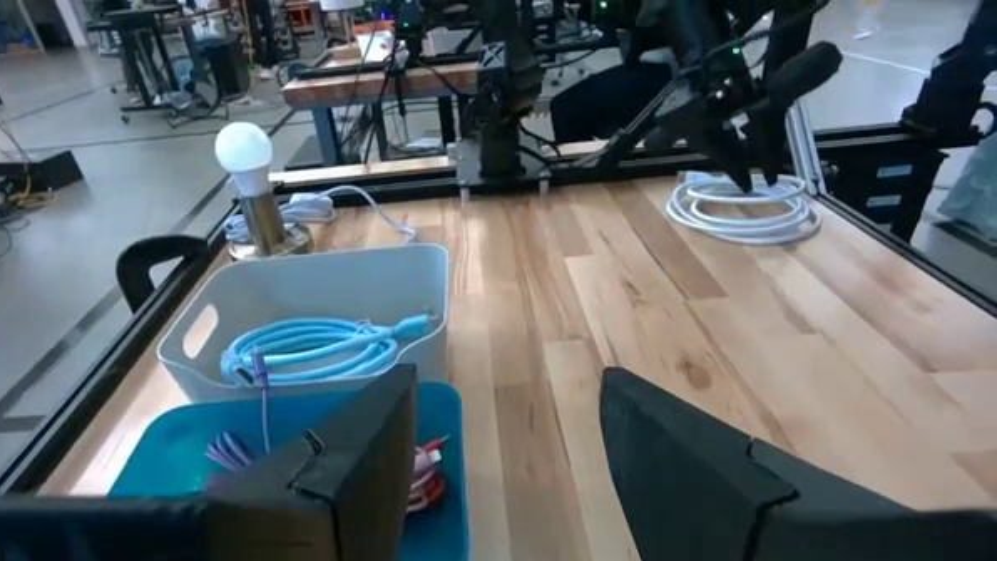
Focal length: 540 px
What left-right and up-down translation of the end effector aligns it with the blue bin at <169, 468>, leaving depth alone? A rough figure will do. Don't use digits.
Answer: Left: nineteen centimetres, then down: fifteen centimetres.
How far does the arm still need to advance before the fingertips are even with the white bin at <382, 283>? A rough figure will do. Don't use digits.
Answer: Thirty-six centimetres.
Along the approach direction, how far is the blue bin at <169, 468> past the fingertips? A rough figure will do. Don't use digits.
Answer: Eighteen centimetres.
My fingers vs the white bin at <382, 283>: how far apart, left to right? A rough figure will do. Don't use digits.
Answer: Left: nine centimetres.
